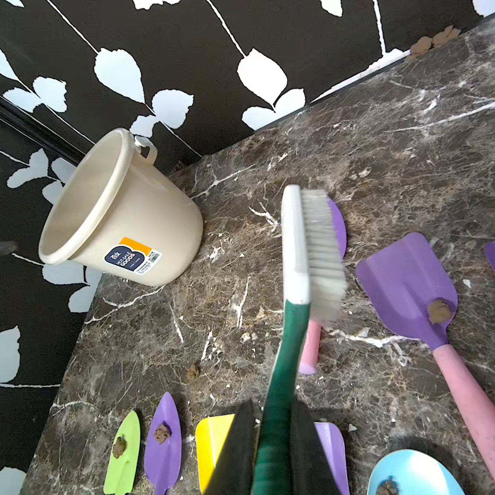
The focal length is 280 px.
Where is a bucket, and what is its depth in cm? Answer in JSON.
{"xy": [123, 224], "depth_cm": 37.2}
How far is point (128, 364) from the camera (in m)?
0.49
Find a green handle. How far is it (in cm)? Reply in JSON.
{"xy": [272, 466], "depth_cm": 7.1}
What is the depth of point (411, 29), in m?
0.40
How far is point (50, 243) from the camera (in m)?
0.42
